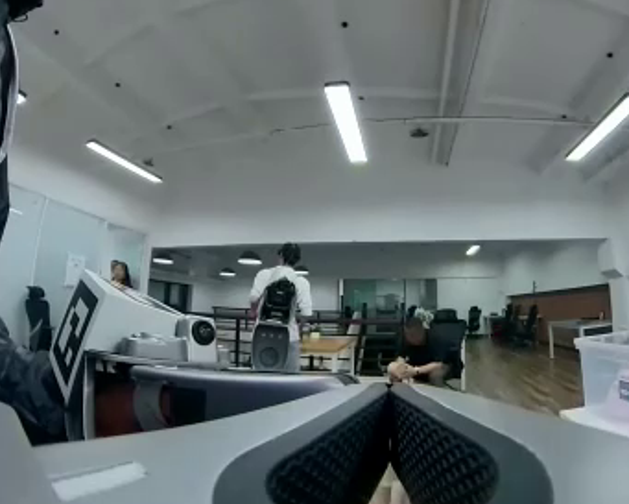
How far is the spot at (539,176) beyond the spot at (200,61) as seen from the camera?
1.7 feet
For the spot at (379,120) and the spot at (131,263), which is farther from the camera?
The spot at (131,263)
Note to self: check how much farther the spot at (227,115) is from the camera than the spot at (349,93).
5.7 feet
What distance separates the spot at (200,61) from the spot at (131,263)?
12.3 feet
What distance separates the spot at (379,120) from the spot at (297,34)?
3.8 feet
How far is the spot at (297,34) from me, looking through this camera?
7.6 feet
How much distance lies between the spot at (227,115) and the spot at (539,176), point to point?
15.5 feet
